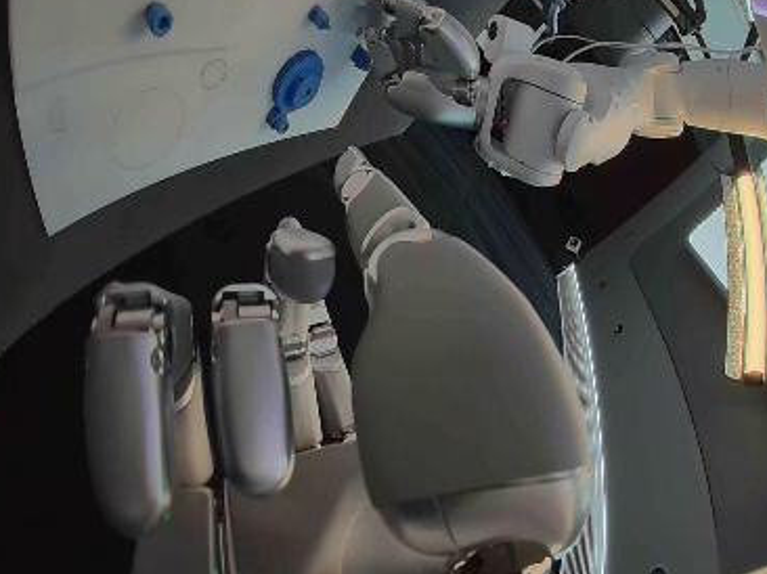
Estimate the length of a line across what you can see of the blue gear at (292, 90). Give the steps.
Real size ≈ 7.7 cm
Edge pixels: (270, 124), (317, 53)
Size in pixels = sqrt((317 - 270)^2 + (124 - 53)^2) = 85 px
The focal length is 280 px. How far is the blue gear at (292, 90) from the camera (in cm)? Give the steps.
Distance from the camera = focal length * real size / size in pixels = 280 * 7.7 / 85 = 25.4 cm
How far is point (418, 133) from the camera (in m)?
1.671
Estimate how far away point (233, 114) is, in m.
0.227
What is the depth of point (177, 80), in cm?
15.3
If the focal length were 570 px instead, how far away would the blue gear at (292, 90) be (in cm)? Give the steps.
Distance from the camera = focal length * real size / size in pixels = 570 * 7.7 / 85 = 51.6 cm
